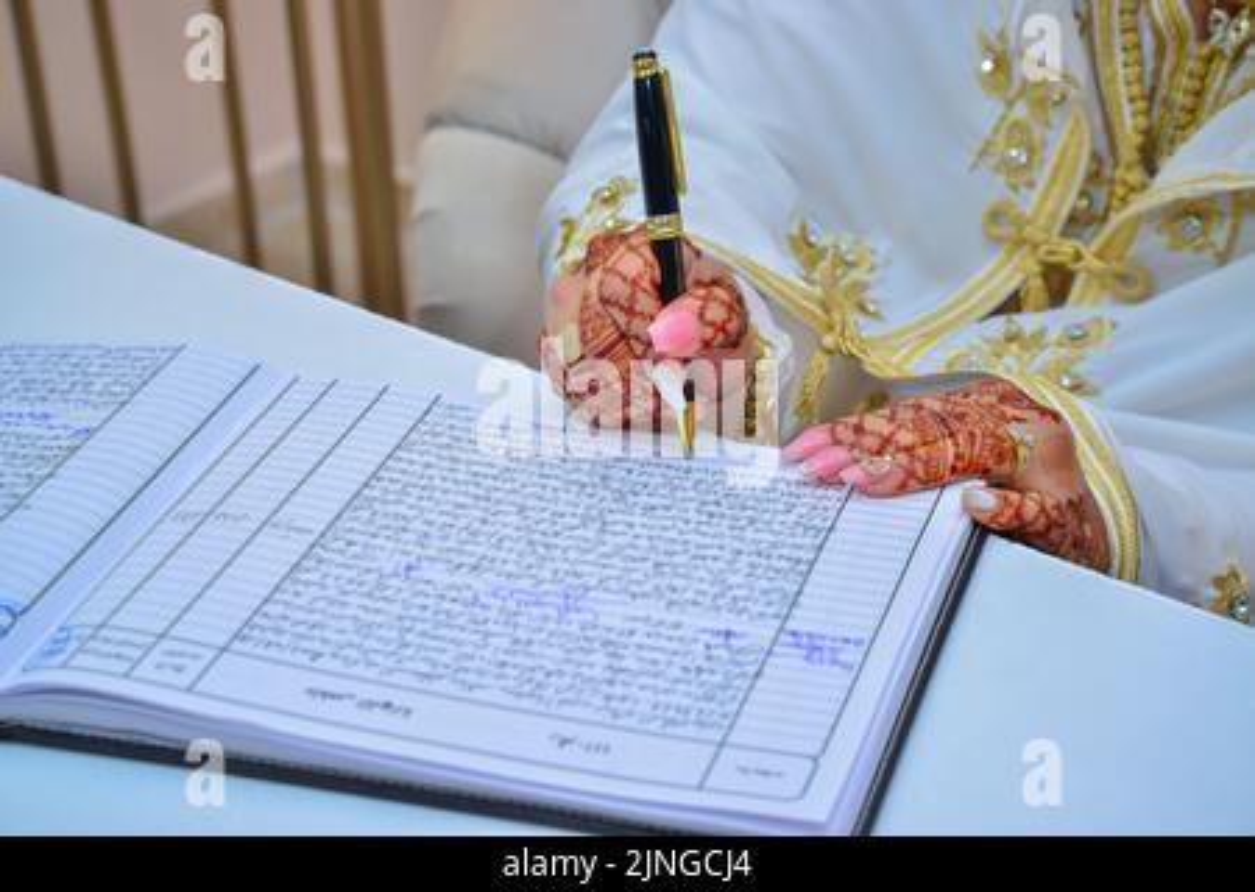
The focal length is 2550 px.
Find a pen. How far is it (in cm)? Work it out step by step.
Position in the image: (665, 199)
Opposite edges: (648, 51), (690, 455)
Apparent size = √((690 − 648)² + (455 − 51)²) = 406 px
Physical size ≈ 13.0 cm
Distance from the camera = focal length × physical size / apparent size = 2550 × 13.0 / 406 = 81.7 cm
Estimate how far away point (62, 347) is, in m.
0.875
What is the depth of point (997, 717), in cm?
71.4
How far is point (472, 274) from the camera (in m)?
1.177
